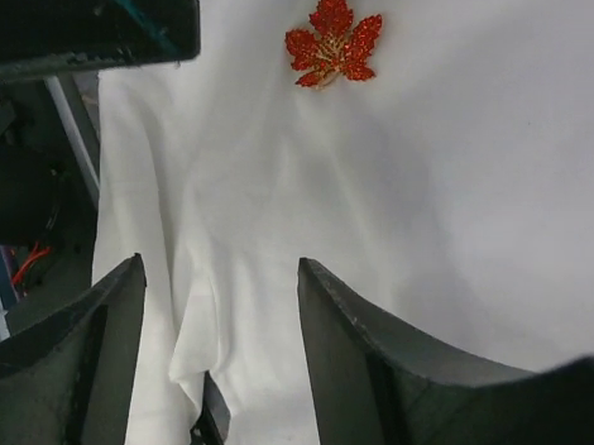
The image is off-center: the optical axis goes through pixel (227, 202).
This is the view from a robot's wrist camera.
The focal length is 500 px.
**Hey, could you tell me where the orange-red glittering leaf-shaped brooch sits relative to the gripper camera? Give me x, y, z in cm, with the axes defined as x right, y down, z forward.**
(4.9, -7.0, 22.6)

